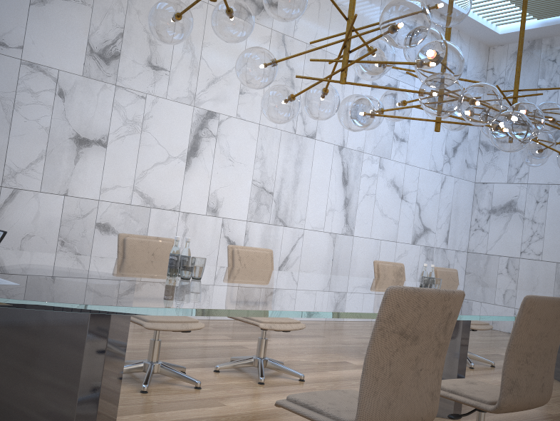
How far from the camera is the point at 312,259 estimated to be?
347 inches

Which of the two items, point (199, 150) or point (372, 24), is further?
point (199, 150)

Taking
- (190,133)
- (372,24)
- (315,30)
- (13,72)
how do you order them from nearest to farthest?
1. (372,24)
2. (13,72)
3. (190,133)
4. (315,30)

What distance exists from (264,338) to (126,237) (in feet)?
4.58

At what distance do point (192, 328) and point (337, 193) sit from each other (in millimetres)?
4983

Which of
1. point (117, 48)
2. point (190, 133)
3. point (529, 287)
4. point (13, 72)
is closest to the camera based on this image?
point (13, 72)

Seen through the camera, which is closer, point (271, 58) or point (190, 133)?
point (271, 58)

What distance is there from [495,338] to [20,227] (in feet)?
22.5

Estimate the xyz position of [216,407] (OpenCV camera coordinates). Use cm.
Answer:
(-40, 124, 401)

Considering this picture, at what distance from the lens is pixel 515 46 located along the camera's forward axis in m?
11.0

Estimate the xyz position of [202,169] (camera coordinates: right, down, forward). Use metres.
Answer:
(-0.93, -0.49, 7.56)

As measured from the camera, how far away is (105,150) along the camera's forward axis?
6.75m

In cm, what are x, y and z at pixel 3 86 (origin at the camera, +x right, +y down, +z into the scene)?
(-265, -119, 605)

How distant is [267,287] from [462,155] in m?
8.36

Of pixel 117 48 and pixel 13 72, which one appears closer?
pixel 13 72

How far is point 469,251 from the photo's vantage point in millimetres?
11242

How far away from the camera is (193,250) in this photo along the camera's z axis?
24.7 feet

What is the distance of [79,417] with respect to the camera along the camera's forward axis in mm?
2675

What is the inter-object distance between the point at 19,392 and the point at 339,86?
7070 millimetres

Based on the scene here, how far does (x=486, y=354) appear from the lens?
7723mm

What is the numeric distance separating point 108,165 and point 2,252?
3324mm

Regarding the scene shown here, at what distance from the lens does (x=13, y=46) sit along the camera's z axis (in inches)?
240

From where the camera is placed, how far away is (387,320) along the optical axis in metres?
2.33
